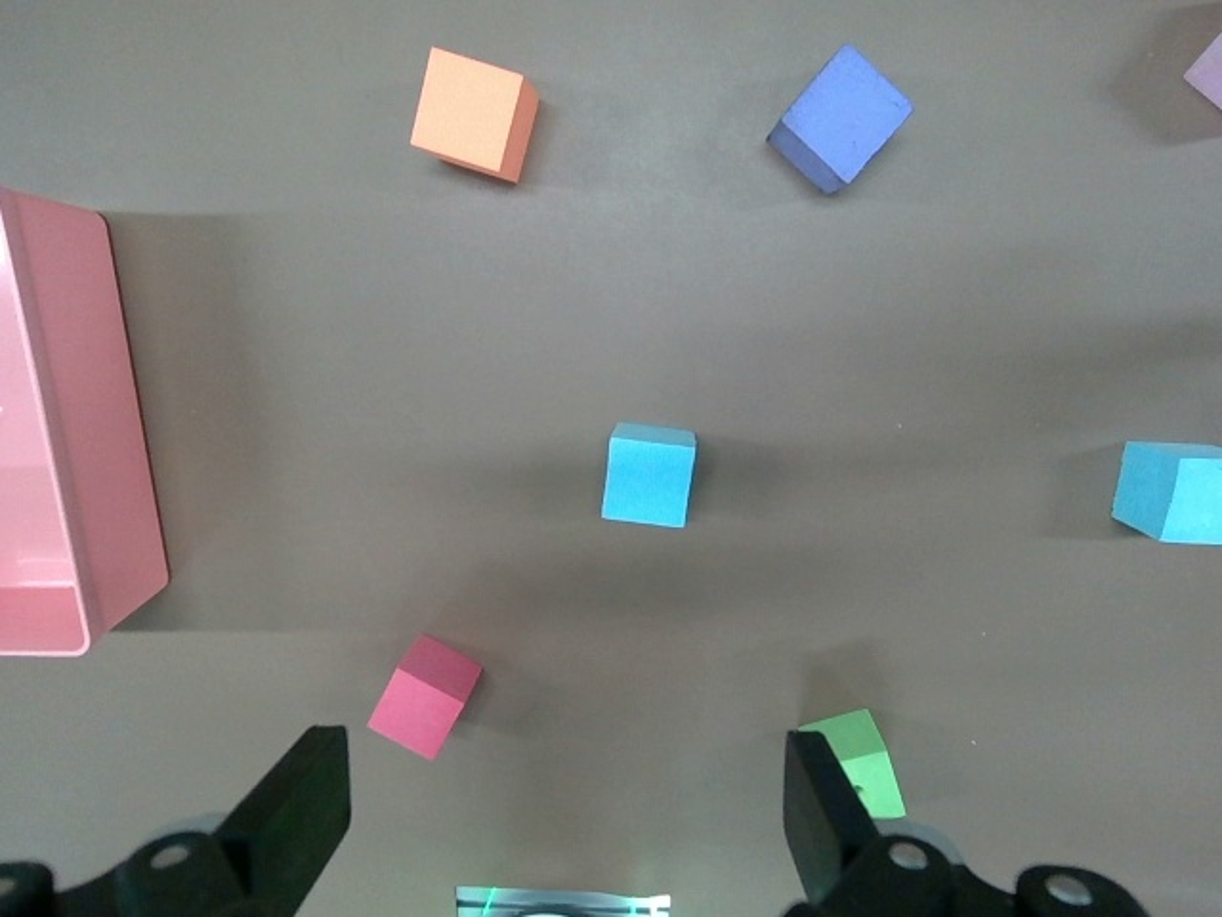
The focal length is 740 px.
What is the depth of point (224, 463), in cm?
59.2
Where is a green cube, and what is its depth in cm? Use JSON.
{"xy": [854, 736], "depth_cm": 58.1}
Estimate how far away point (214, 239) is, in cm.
54.9
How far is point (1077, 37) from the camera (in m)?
0.49
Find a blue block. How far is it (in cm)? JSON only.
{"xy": [850, 109], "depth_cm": 44.9}
